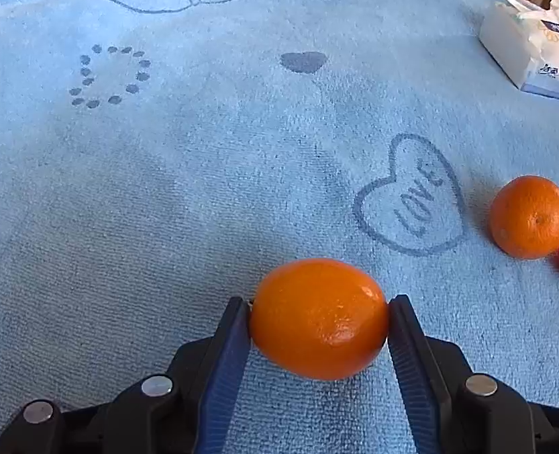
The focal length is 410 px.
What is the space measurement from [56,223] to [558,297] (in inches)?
8.92

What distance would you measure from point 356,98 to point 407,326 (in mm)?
170

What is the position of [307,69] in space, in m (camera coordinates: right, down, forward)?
(0.017, -0.100, 0.250)

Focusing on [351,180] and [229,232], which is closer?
[229,232]

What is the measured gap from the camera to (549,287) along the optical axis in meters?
0.162

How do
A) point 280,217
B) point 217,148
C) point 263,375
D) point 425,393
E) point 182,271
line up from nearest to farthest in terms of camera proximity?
point 425,393 < point 263,375 < point 182,271 < point 280,217 < point 217,148

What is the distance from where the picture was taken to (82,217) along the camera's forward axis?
16.2 cm

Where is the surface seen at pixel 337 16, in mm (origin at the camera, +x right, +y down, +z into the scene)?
(46, -176, 313)

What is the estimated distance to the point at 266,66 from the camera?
24.7 cm

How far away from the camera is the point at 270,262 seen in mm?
159

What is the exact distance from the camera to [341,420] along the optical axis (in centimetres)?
12.3

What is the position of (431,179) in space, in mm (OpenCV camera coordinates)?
(77, -24, 199)

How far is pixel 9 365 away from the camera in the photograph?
119mm

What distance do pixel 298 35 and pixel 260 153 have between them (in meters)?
0.137

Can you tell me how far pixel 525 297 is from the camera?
15.8 cm

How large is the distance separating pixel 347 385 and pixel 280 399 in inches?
0.91

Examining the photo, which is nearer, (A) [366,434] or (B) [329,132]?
(A) [366,434]

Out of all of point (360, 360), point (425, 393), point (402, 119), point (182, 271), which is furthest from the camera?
point (402, 119)

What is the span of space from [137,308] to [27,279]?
1.93 inches

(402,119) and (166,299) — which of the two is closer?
(166,299)

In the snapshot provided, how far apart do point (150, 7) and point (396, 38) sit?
197 millimetres

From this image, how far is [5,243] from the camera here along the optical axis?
0.478 feet

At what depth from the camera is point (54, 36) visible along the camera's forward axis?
20.8cm
